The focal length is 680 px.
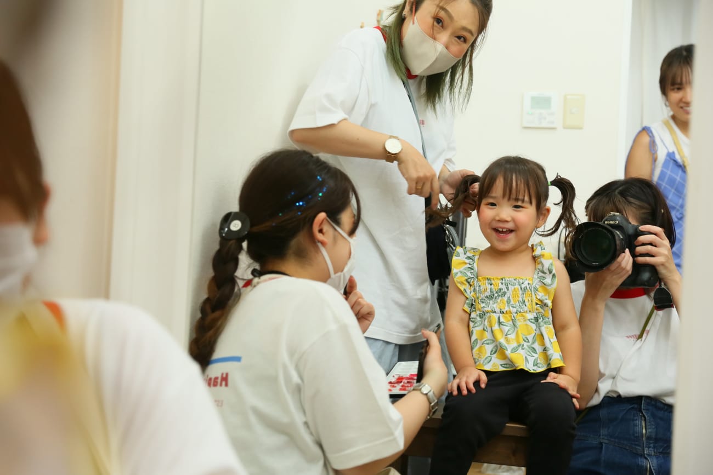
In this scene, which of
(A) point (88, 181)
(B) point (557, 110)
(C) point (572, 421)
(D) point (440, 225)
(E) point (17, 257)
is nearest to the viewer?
(E) point (17, 257)

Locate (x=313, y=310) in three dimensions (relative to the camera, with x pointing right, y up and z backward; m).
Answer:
(-0.05, -0.09, -0.84)

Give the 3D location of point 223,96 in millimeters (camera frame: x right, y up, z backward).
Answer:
(-201, 214, -1033)

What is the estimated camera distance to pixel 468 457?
1.15 m

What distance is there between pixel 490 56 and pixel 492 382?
1.53 metres

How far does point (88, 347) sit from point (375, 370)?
1.33 ft

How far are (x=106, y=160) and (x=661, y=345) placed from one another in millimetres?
1060

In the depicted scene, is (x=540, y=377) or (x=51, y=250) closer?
(x=51, y=250)

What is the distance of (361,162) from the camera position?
4.29 feet

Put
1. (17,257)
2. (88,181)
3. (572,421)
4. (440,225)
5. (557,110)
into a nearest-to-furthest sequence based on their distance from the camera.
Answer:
(17,257)
(88,181)
(572,421)
(440,225)
(557,110)

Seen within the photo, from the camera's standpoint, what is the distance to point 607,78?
2.38 m

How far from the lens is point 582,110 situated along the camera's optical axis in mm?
2395

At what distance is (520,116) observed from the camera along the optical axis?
95.7 inches

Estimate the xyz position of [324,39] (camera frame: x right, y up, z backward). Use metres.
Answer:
(-0.07, 0.46, -1.58)

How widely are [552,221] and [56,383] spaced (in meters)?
2.05

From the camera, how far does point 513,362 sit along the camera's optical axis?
1.25 metres

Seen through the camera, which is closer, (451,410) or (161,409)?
(161,409)

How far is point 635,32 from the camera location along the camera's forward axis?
2.20 metres

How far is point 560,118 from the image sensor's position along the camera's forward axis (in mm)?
2408

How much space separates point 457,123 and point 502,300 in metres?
1.30

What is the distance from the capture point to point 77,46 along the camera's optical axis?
2.11 ft

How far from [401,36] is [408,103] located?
13 cm
